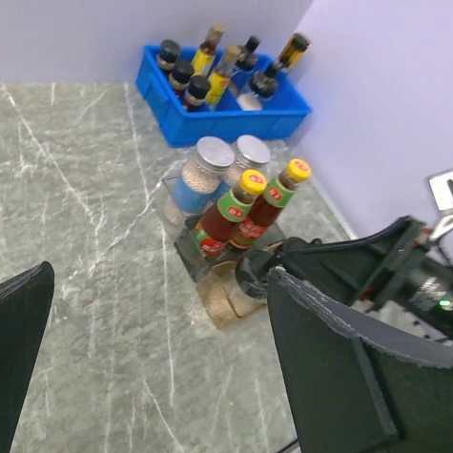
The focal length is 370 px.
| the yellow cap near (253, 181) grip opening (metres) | 0.03 |
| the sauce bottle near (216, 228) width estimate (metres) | 0.04 |
